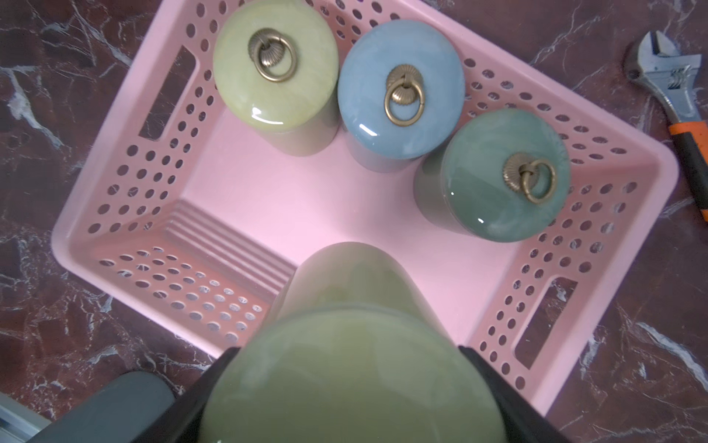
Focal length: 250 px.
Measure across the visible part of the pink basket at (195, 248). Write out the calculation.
Actual size ≈ 34.1 cm
Edge pixels: (128, 73), (592, 331)
Apparent size = sqrt((592 - 128)^2 + (331 - 73)^2) = 531 px
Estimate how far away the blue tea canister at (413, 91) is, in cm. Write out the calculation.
Actual size ≈ 7.9 cm
Edge pixels: (339, 106), (464, 82)
Apparent size = sqrt((464 - 339)^2 + (106 - 82)^2) = 127 px
Depth = focal length * actual size / apparent size = 250 * 7.9 / 127 = 15.6 cm
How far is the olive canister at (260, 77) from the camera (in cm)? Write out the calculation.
Actual size ≈ 7.6 cm
Edge pixels: (215, 78), (337, 77)
Apparent size = sqrt((337 - 215)^2 + (78 - 77)^2) = 122 px
Depth = focal length * actual size / apparent size = 250 * 7.6 / 122 = 15.6 cm
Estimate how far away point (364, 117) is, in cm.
15.2
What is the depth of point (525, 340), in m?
0.247
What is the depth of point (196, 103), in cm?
20.8
